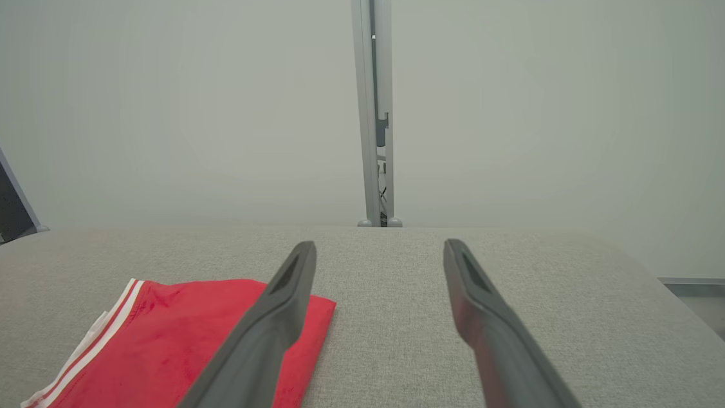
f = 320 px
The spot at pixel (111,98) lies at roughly 76.0 cm from the camera.
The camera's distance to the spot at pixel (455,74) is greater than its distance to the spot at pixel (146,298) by 34.5 cm.
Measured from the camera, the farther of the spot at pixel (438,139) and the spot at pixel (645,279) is the spot at pixel (438,139).
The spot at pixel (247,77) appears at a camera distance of 70.9 cm.
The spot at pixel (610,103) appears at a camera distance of 63.3 cm.
